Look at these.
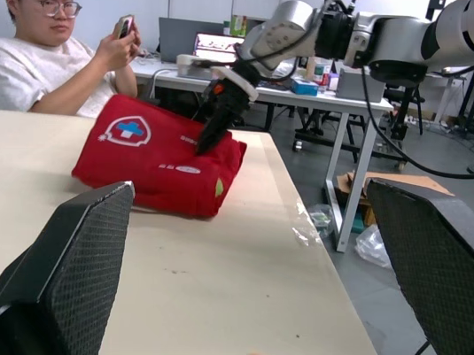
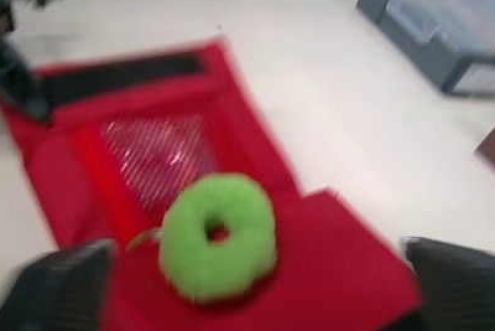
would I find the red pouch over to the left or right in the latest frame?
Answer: left
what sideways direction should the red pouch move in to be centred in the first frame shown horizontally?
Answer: right
